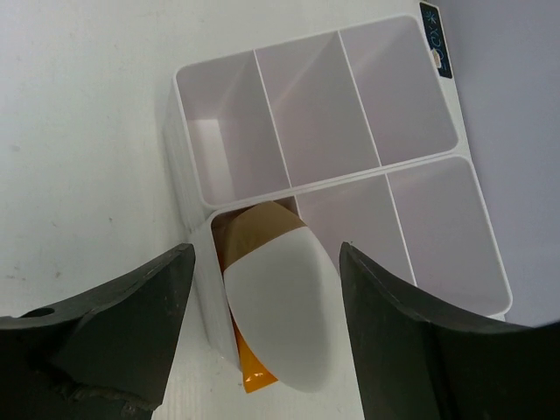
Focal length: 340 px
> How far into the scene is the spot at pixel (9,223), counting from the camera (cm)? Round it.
21 centimetres
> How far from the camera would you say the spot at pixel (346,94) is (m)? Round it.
0.22 metres
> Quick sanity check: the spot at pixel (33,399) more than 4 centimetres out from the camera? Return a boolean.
true
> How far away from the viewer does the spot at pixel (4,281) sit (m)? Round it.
0.21 metres
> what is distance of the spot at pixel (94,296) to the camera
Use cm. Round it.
9 centimetres
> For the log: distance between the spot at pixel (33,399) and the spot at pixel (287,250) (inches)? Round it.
5 inches
